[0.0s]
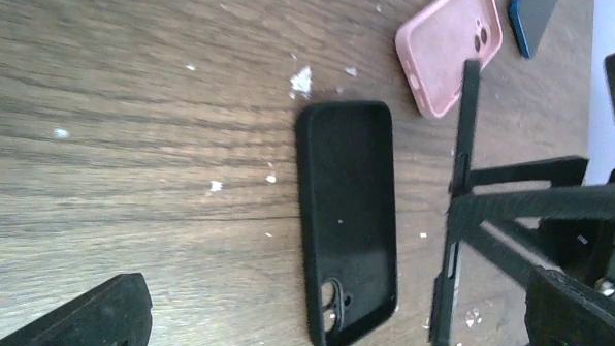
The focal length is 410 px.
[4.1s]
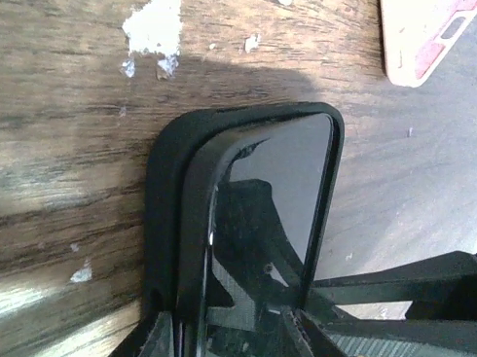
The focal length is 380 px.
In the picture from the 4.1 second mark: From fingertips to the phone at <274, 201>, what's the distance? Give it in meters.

around 0.037 m

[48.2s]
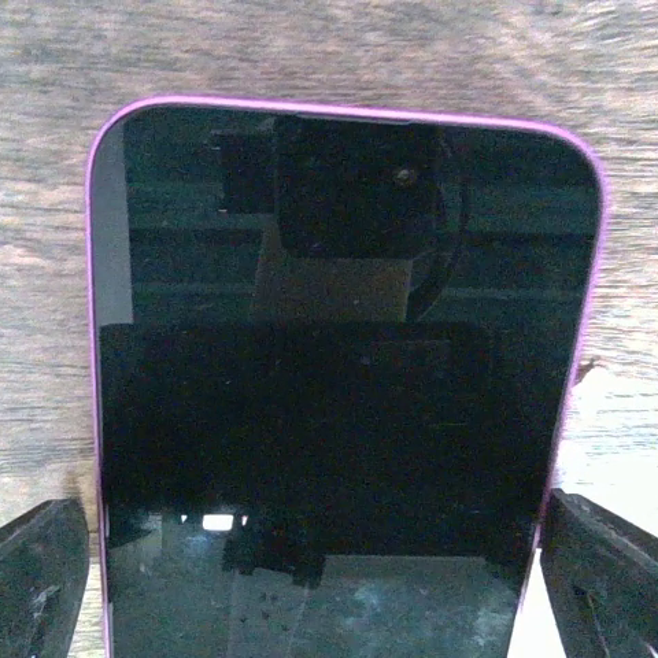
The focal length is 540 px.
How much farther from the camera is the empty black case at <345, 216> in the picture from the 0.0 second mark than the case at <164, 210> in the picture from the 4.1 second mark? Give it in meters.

0.168 m

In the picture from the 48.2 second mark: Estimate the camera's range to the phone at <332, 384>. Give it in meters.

around 0.082 m

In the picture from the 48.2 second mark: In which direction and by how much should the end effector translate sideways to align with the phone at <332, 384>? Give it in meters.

right 0.003 m

